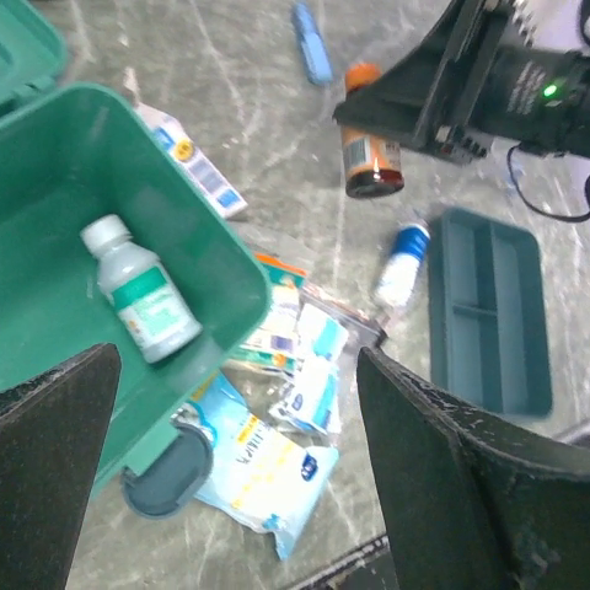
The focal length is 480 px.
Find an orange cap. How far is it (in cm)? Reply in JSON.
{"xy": [361, 74], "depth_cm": 36.8}
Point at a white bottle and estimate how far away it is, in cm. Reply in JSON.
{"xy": [149, 304], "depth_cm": 31.3}
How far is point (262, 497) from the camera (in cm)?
34.5
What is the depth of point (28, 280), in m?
0.325
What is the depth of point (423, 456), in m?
0.090
